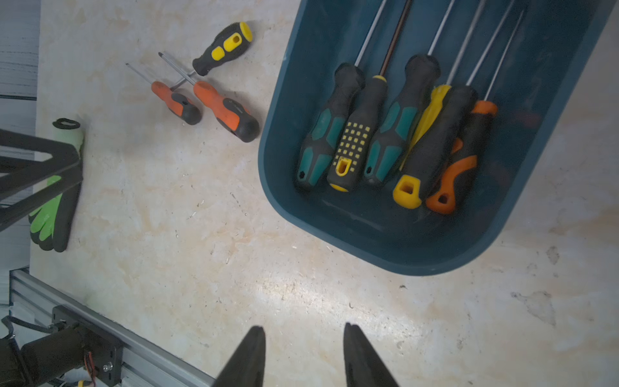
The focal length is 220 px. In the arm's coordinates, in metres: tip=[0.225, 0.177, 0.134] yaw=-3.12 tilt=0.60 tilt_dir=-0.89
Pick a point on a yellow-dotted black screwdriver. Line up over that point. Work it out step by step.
Yellow-dotted black screwdriver: at (347, 165)
Going straight down, the gripper lands at: (356, 261)
Error right in the picture ~ -0.002 m
Error up in the picture ~ 0.081 m
Picture right, in the arm's axes = (cos(yaw), sin(yaw)) = (cos(-3.12), sin(-3.12)) = (-1.000, -0.022)
Picture up, in the arm's axes = (-sin(yaw), cos(yaw)) = (0.022, -1.000)
Move = error right * picture right + error up * picture up = -0.002 * (-1.000, -0.022) + 0.081 * (0.022, -1.000) = (0.004, -0.081) m
New position = tip + move = (0.225, 0.177) + (0.004, -0.081) = (0.229, 0.096) m
Distance to move = sqrt(0.004**2 + (-0.081)**2) = 0.081 m
Lined up already (within 0.02 m)? 0.081 >= 0.02, so no
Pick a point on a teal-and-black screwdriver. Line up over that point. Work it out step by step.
Teal-and-black screwdriver: at (319, 144)
Going straight down, the gripper lands at: (356, 261)
Error right in the picture ~ -0.026 m
Error up in the picture ~ 0.100 m
Picture right, in the arm's axes = (cos(yaw), sin(yaw)) = (cos(-3.12), sin(-3.12)) = (-1.000, -0.022)
Picture up, in the arm's axes = (-sin(yaw), cos(yaw)) = (0.022, -1.000)
Move = error right * picture right + error up * picture up = -0.026 * (-1.000, -0.022) + 0.100 * (0.022, -1.000) = (0.028, -0.099) m
New position = tip + move = (0.225, 0.177) + (0.028, -0.099) = (0.253, 0.078) m
Distance to move = sqrt(0.028**2 + (-0.099)**2) = 0.103 m
Lined up already (within 0.02 m)? 0.103 >= 0.02, so no
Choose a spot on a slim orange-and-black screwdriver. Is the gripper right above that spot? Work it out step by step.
Slim orange-and-black screwdriver: at (233, 116)
Going straight down, the gripper lands at: (356, 261)
Error right in the picture ~ -0.121 m
Error up in the picture ~ 0.136 m
Picture right, in the arm's axes = (cos(yaw), sin(yaw)) = (cos(-3.12), sin(-3.12)) = (-1.000, -0.022)
Picture up, in the arm's axes = (-sin(yaw), cos(yaw)) = (0.022, -1.000)
Move = error right * picture right + error up * picture up = -0.121 * (-1.000, -0.022) + 0.136 * (0.022, -1.000) = (0.124, -0.133) m
New position = tip + move = (0.225, 0.177) + (0.124, -0.133) = (0.349, 0.044) m
Distance to move = sqrt(0.124**2 + (-0.133)**2) = 0.182 m
Lined up (within 0.02 m)? 0.182 >= 0.02, so no
